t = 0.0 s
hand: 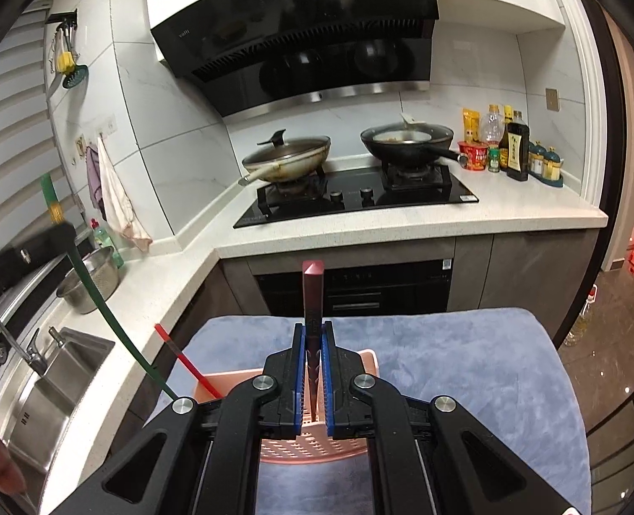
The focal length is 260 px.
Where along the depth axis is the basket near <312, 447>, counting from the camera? Close to 22.1 cm.
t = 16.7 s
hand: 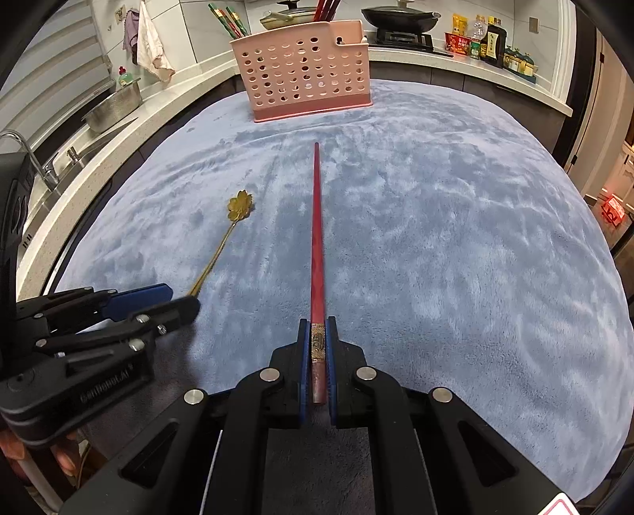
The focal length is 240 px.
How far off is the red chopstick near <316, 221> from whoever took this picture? Its depth is about 17.7 cm.
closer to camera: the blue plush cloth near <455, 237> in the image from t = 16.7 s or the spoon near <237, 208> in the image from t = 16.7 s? The closer one is the blue plush cloth.
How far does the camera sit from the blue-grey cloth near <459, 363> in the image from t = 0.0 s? 32.5 cm, roughly.
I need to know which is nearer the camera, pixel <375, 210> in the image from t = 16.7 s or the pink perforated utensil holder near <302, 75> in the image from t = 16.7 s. That would be pixel <375, 210> in the image from t = 16.7 s.
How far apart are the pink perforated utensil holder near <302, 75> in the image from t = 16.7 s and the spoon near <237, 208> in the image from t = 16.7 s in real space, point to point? The distance is about 23.1 cm.
